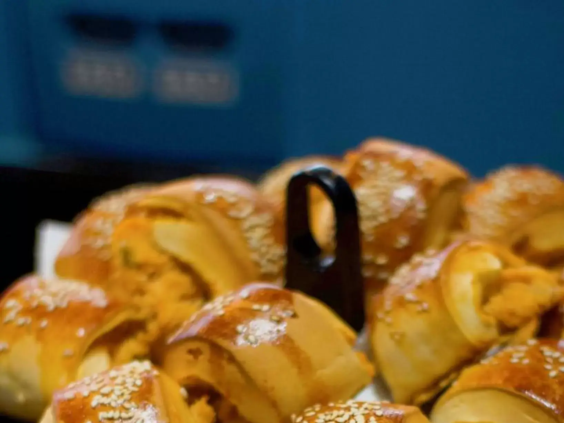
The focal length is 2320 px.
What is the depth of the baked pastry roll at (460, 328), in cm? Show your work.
Opposite edges: (382, 382), (557, 273)
Actual size ~ 7.0 cm
Size in the image = sqrt((557 - 382)**2 + (382 - 273)**2) = 206 px
Depth = focal length * actual size / size in the image = 2320 * 7.0 / 206 = 78.8 cm
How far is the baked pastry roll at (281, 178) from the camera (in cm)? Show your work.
Opposite edges: (274, 209), (335, 157)
Actual size ~ 3.0 cm
Size in the image = sqrt((335 - 274)**2 + (209 - 157)**2) = 80 px
Depth = focal length * actual size / size in the image = 2320 * 3.0 / 80 = 87.0 cm
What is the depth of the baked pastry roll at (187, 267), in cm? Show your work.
Opposite edges: (111, 281), (273, 208)
Actual size ~ 6.2 cm
Size in the image = sqrt((273 - 111)**2 + (281 - 208)**2) = 178 px
Depth = focal length * actual size / size in the image = 2320 * 6.2 / 178 = 80.8 cm
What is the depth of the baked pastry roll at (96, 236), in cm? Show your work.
Opposite edges: (138, 185), (93, 285)
Actual size ~ 4.1 cm
Size in the image = sqrt((138 - 93)**2 + (285 - 185)**2) = 110 px
Depth = focal length * actual size / size in the image = 2320 * 4.1 / 110 = 86.5 cm
